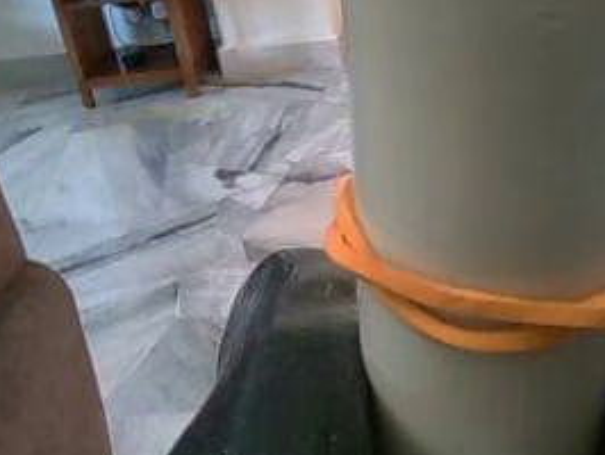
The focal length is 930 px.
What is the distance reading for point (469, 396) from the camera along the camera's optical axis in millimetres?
66

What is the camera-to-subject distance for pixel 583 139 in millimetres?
57

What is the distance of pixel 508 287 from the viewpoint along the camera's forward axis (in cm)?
6.0

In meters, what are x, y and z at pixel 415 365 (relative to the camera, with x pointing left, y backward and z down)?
(-0.008, -0.067, 0.010)

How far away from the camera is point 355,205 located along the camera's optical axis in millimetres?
69

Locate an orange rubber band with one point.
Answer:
(496, 305)

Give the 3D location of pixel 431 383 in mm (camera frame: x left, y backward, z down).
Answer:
(-9, -67, 11)

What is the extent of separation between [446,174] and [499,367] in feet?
0.048

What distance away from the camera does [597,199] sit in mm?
59

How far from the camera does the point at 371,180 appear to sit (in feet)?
0.212

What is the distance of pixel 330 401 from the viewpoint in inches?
2.80

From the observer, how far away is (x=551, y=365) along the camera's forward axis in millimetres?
64
